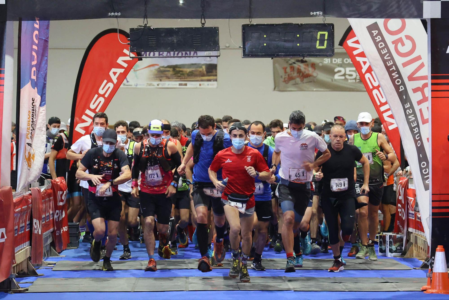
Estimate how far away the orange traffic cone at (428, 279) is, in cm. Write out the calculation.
Endpoints: (431, 268), (421, 291)
Actual size ≈ 30.6 cm
Size in the image = sqrt((431 - 421)^2 + (291 - 268)^2) = 25 px
Focal length ≈ 1020 px
Distance = focal length * actual size / size in the image = 1020 * 30.6 / 25 = 1248.5 cm
